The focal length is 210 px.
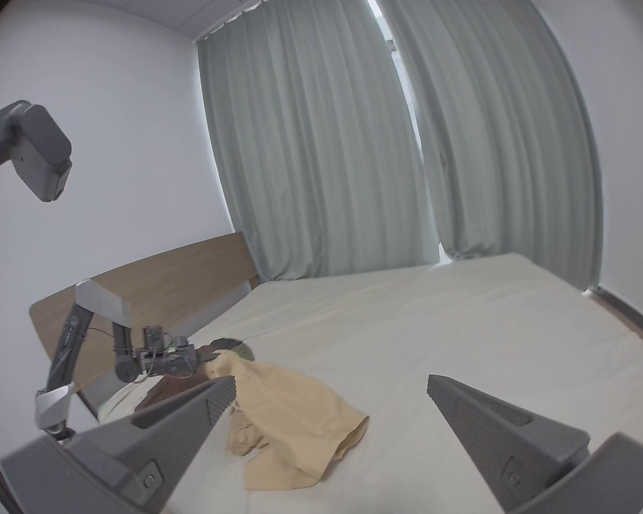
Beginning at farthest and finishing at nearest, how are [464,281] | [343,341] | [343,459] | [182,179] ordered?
1. [182,179]
2. [464,281]
3. [343,341]
4. [343,459]

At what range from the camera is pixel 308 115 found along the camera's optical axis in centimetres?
129.0

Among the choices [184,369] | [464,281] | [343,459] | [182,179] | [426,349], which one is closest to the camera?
[343,459]

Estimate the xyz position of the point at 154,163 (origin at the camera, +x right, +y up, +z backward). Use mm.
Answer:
(-1085, 629, -1089)

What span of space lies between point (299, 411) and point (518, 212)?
1.60m

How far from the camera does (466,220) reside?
112.4cm

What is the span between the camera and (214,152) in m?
1.54

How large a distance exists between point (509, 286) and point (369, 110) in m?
1.27

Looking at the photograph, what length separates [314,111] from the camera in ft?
4.13

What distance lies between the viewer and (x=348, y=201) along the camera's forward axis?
1382 mm

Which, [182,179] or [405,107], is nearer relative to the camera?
[405,107]

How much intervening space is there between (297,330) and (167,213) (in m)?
1.12

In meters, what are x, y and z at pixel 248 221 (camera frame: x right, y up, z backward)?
(-0.599, 0.291, -1.653)

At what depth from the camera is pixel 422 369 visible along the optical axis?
47.0cm

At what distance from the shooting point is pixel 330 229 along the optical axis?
1.46 metres

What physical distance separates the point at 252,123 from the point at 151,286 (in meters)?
1.33

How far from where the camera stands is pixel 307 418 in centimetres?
35.5

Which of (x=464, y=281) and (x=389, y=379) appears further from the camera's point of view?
(x=464, y=281)

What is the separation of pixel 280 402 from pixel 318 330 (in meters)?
0.43

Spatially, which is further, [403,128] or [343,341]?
[403,128]

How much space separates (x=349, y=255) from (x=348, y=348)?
0.90 meters

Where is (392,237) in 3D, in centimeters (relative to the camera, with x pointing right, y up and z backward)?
(47.6, 13.2, -134.8)

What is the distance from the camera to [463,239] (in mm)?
1177
